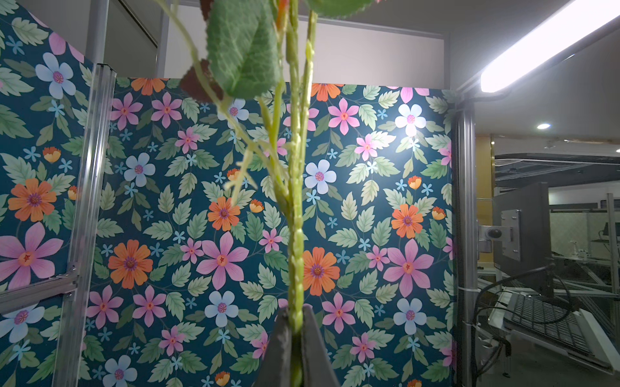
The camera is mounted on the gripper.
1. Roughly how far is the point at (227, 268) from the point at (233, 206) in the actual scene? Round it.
0.16 metres
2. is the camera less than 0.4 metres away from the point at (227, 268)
Nope
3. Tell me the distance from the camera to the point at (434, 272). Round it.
0.60 metres
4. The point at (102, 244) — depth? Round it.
0.58 metres
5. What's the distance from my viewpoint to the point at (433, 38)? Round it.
0.75 metres
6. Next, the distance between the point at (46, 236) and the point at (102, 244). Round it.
0.11 metres
